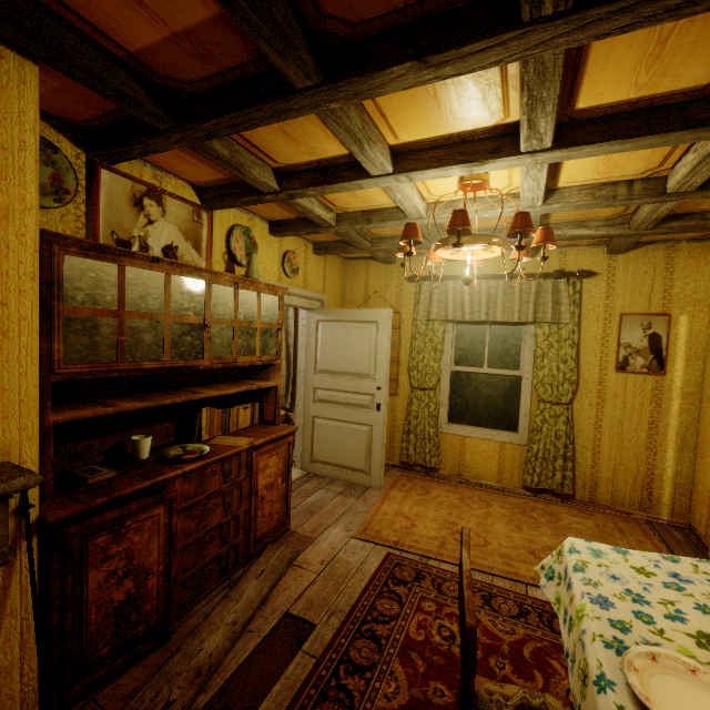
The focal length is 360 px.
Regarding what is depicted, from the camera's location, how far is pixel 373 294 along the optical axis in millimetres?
5020

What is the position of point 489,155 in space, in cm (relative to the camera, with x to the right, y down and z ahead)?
(74, -109, 195)

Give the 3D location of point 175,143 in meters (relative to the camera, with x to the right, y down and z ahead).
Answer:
(-0.98, -1.15, 1.94)

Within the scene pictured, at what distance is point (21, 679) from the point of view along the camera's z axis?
151 centimetres

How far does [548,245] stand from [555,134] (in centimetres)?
69

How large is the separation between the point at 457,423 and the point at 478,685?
3521 millimetres

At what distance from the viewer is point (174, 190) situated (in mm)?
2645

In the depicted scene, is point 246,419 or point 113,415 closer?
point 113,415

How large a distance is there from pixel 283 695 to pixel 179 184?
3.26m

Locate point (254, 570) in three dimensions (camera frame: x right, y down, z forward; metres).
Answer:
(-0.74, 1.59, 2.61)

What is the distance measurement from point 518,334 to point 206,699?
4229 mm

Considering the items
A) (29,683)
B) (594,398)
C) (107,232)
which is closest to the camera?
(29,683)

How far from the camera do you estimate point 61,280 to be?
5.38ft

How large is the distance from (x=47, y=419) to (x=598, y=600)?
94.8 inches

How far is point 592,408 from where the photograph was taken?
3953 mm

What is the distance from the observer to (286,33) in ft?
3.96

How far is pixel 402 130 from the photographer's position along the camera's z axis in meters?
1.93

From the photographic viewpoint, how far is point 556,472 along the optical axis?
402 centimetres

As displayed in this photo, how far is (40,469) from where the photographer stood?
5.33ft

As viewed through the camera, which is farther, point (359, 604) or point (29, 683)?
point (359, 604)

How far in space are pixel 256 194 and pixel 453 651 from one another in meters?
3.23

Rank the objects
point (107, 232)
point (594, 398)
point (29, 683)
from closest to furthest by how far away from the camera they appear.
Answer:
1. point (29, 683)
2. point (107, 232)
3. point (594, 398)

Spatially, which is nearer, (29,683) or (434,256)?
(29,683)
